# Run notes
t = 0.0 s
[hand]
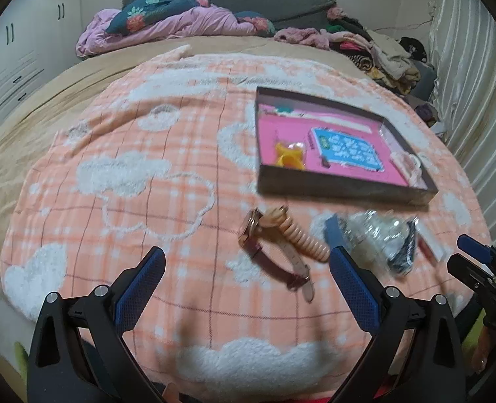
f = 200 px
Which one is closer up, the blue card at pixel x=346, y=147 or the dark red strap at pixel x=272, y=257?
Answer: Of the blue card at pixel x=346, y=147 and the dark red strap at pixel x=272, y=257, the camera is closer to the dark red strap.
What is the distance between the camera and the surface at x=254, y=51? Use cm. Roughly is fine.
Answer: The range from the camera to the surface at x=254, y=51 is 73 centimeters.
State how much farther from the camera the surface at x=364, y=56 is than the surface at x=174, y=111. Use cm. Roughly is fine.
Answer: The camera's distance to the surface at x=364, y=56 is greater than its distance to the surface at x=174, y=111 by 82 centimeters.
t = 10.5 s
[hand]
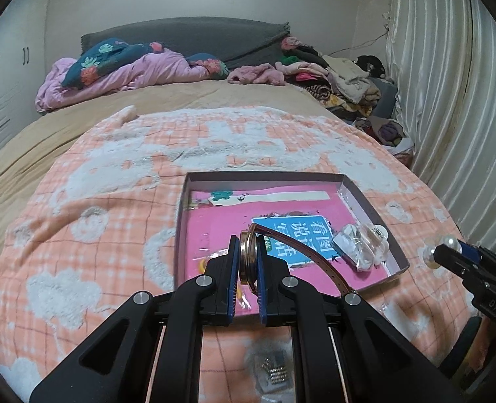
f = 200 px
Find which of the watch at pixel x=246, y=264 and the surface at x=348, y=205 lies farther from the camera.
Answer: Comparing the watch at pixel x=246, y=264 with the surface at x=348, y=205, the object at greater depth is the surface at x=348, y=205.
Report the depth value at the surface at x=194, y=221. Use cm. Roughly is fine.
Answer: From the lens, the surface at x=194, y=221 is about 29 centimeters away.
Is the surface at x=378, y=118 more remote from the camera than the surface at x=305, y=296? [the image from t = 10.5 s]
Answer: yep
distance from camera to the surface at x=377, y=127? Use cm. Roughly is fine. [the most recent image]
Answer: The camera is separated from the surface at x=377, y=127 by 130 centimeters.
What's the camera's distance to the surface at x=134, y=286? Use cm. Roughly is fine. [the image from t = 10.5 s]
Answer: As far as I can tell, the surface at x=134, y=286 is 20 centimeters from the camera.
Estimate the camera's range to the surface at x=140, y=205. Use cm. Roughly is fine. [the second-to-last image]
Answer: The surface at x=140, y=205 lies at roughly 20 centimeters from the camera.
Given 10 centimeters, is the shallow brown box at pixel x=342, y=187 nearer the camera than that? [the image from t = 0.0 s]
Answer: nope
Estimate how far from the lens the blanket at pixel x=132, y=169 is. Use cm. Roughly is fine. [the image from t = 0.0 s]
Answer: Looking through the camera, the blanket at pixel x=132, y=169 is about 22 centimeters away.
